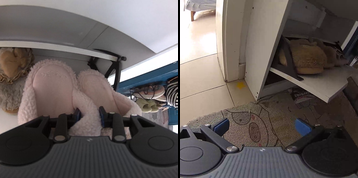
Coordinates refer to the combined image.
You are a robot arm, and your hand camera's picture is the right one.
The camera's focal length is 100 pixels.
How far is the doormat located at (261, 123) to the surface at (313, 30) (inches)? 22.2 in.
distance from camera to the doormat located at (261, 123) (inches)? 16.0 in.
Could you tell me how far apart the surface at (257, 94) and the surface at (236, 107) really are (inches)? 4.1 in.
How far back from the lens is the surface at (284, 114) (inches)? 17.9 in.
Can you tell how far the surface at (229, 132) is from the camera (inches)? 13.7 in.
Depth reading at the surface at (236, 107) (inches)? 16.6 in.
